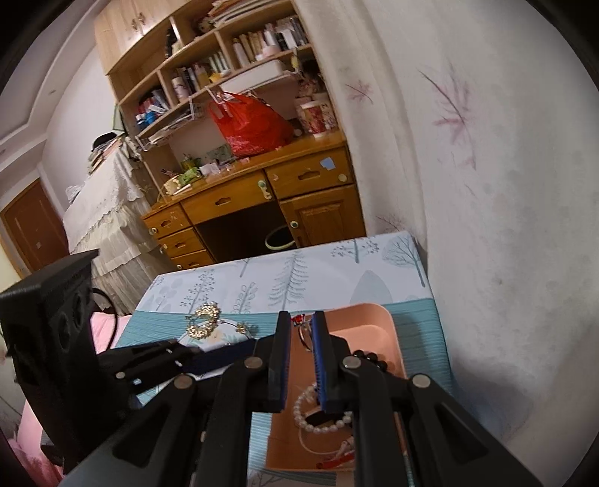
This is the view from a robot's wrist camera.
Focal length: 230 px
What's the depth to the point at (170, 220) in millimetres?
1109 millimeters
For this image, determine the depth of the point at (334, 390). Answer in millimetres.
70 millimeters
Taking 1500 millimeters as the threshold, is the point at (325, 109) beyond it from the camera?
No
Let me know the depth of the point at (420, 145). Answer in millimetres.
157 millimeters
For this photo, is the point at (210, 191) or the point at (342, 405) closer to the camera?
The point at (342, 405)
